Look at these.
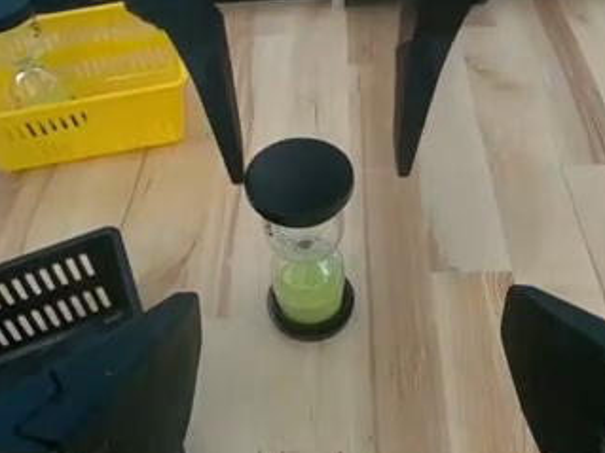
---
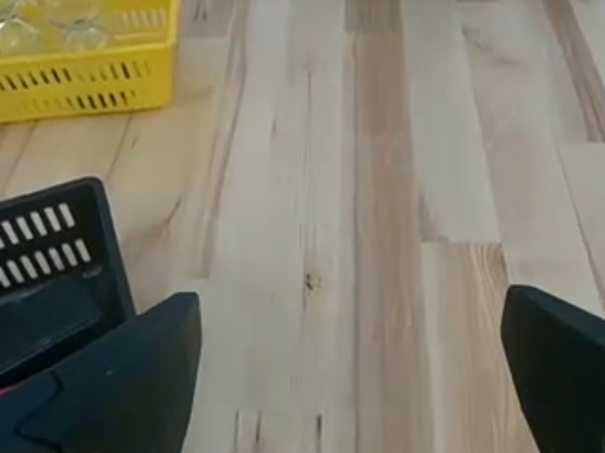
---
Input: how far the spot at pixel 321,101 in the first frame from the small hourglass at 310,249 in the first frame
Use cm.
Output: approx. 20.1 centimetres
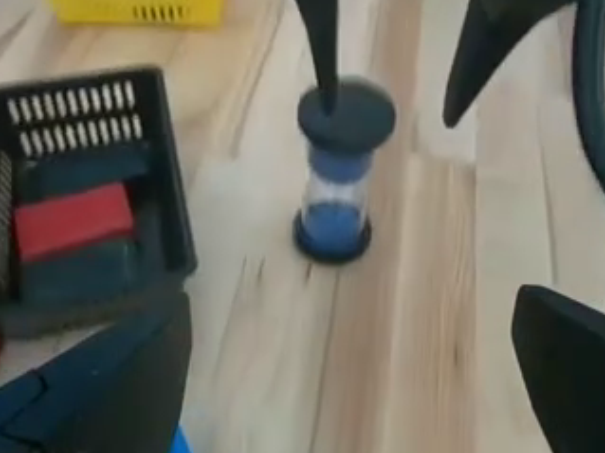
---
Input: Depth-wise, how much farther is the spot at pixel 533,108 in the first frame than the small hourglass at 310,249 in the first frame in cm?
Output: approx. 15.1 centimetres
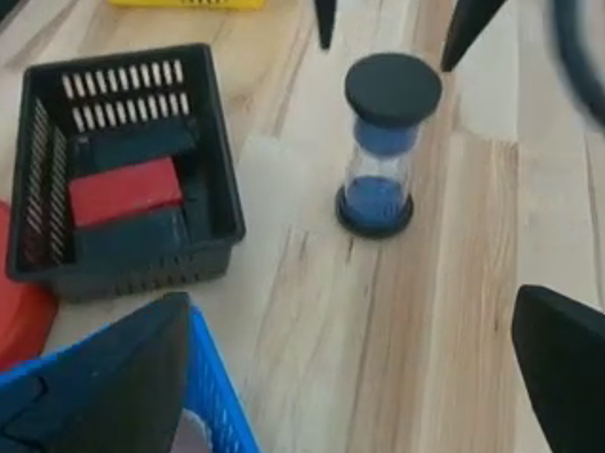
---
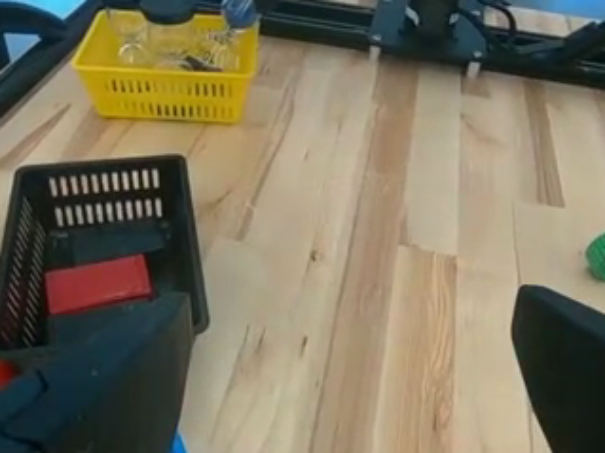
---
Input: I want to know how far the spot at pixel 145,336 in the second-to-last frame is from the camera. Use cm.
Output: approx. 8.5 centimetres
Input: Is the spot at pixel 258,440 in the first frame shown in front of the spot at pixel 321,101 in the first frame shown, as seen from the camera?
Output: yep
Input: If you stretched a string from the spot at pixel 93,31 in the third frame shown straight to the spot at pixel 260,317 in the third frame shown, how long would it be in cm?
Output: approx. 28.5 centimetres
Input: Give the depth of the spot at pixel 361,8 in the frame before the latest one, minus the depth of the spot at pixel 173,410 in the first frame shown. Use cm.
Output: 40.0 centimetres
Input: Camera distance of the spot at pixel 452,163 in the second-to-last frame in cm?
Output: approx. 39.2 centimetres
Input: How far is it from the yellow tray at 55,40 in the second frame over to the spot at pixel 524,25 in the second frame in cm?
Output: approx. 33.1 centimetres
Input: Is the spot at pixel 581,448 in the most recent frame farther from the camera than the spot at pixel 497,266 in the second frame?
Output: nope
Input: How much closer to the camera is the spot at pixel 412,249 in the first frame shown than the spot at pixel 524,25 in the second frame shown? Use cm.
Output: 10.0 centimetres
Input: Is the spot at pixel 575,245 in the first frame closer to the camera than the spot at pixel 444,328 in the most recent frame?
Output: yep
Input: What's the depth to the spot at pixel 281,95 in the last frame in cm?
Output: approx. 59.8 centimetres
